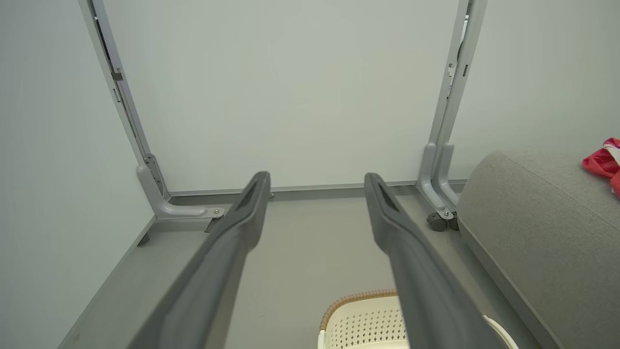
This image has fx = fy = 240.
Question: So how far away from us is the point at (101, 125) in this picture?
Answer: 0.537 m.

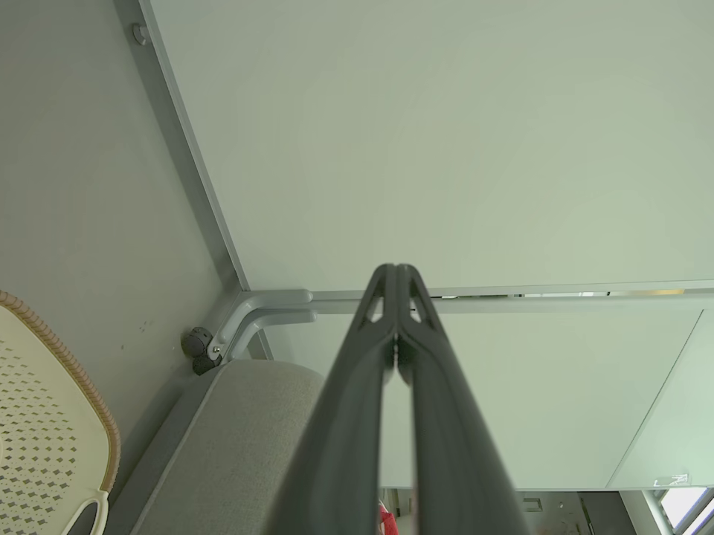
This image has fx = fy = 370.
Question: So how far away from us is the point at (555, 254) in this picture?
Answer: 0.786 m.

